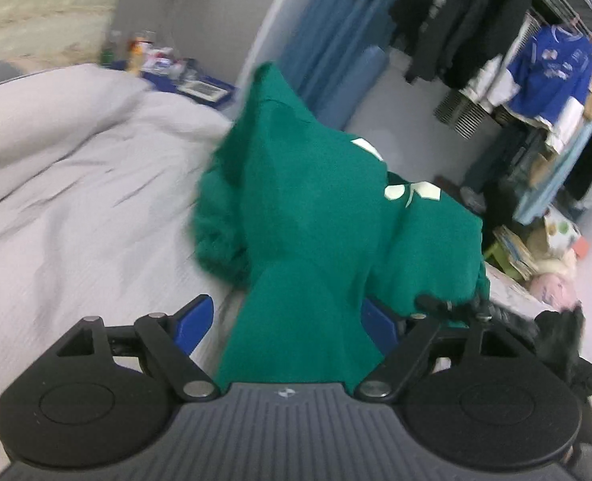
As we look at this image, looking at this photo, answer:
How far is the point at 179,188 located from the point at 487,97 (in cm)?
162.0

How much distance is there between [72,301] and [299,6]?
5.102 ft

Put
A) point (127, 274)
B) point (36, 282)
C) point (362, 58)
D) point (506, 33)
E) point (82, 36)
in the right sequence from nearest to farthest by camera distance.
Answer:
1. point (36, 282)
2. point (127, 274)
3. point (82, 36)
4. point (506, 33)
5. point (362, 58)

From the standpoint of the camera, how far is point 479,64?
0.908 metres

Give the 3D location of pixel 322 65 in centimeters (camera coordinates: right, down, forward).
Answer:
(18.3, -114.9, 173.4)

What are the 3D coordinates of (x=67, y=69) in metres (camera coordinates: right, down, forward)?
(-0.378, -0.281, 0.326)

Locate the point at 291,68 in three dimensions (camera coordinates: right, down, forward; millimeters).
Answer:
(-27, -1157, 1787)

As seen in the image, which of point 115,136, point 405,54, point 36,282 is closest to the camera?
point 36,282

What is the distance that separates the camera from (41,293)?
0.194m

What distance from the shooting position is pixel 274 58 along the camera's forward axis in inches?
53.10

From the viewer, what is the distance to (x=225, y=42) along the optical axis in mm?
1016

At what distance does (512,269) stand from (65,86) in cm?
208.2

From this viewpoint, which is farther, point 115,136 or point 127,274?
point 115,136

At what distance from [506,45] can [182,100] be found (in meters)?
1.145

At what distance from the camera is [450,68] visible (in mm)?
1020

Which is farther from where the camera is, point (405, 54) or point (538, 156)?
point (405, 54)

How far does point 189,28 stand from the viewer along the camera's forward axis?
0.975 meters

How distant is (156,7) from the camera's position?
80.1cm

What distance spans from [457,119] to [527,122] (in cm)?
50.9

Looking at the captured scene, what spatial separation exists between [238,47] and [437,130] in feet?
5.235

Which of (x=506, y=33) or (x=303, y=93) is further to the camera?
(x=303, y=93)

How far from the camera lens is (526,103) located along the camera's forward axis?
1090 millimetres

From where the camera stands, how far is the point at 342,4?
146.5 centimetres
